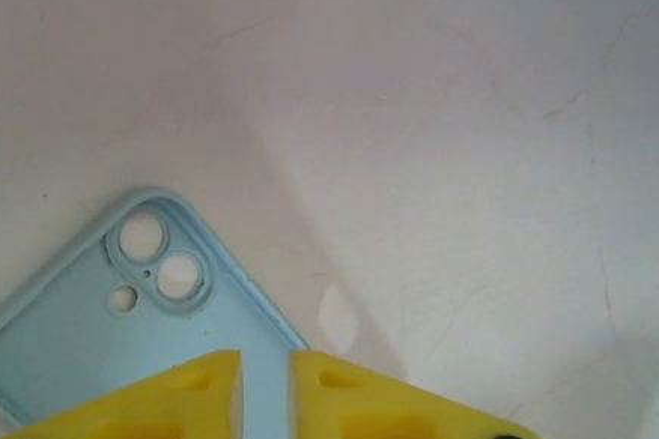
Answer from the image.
How far is it, along the gripper's heading, from the fingertips to the case seen at <74, 326> (cm)?

Approx. 6.0 centimeters

Where's the case seen at <74, 326> relative to the claw, left or right?

Left

